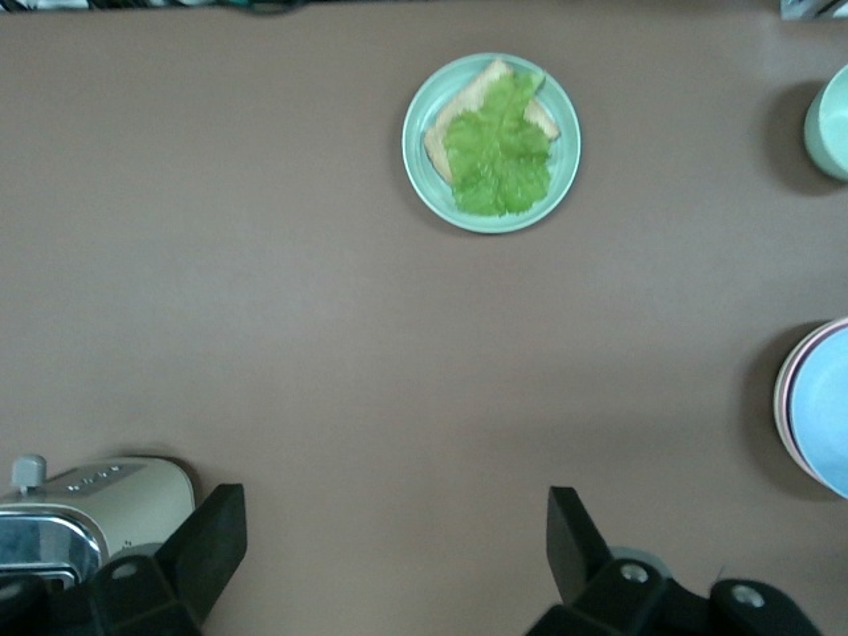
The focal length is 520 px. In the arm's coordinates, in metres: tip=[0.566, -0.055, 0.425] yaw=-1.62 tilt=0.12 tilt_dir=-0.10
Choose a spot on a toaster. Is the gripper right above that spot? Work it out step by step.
Toaster: at (69, 522)
Going straight down, the gripper lands at: (418, 392)
Gap right in the picture ≈ -0.276 m
Gap up in the picture ≈ -0.083 m
Picture right, in the arm's axes = (cos(yaw), sin(yaw)) = (cos(-1.62), sin(-1.62)) = (-0.049, -0.999)
Picture up, in the arm's axes = (-sin(yaw), cos(yaw)) = (0.999, -0.049)
Move = gap right × picture right + gap up × picture up = -0.276 × (-0.049, -0.999) + (-0.083) × (0.999, -0.049) = (-0.069, 0.280) m
Target = tip + move = (0.566, -0.055) + (-0.069, 0.280) = (0.497, 0.225) m
Distance to move = √((-0.069)² + 0.280²) = 0.288 m
Lined up (within 0.02 m)? 0.288 ≥ 0.02, so no
